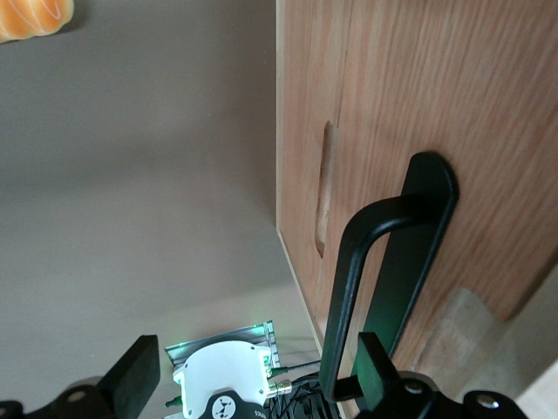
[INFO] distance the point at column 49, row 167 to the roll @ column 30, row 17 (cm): 14.9
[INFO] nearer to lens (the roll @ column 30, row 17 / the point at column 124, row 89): roll @ column 30, row 17
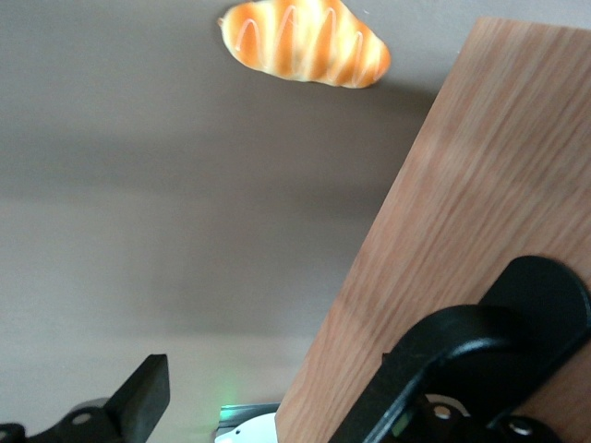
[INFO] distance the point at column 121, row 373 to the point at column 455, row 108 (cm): 49.8
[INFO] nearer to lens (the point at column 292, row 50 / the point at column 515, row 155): point at column 515, row 155
